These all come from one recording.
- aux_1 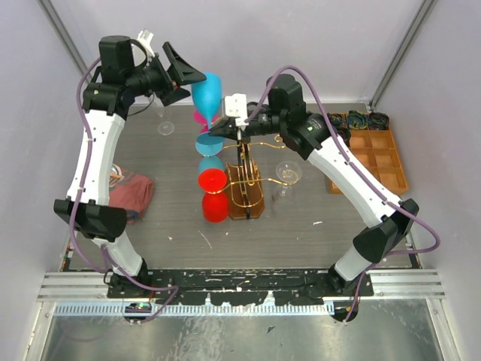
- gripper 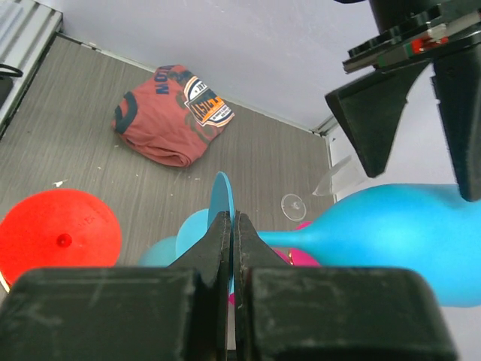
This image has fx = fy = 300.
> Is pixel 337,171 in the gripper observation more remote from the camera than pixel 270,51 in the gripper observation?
No
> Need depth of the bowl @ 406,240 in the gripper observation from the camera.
Approximately 160 millimetres
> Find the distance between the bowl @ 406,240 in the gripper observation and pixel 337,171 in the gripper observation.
Approximately 397 millimetres
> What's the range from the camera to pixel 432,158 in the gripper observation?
Approximately 578 millimetres
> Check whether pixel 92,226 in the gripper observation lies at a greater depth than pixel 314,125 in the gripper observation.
No
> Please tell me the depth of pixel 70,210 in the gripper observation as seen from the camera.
Approximately 209 millimetres
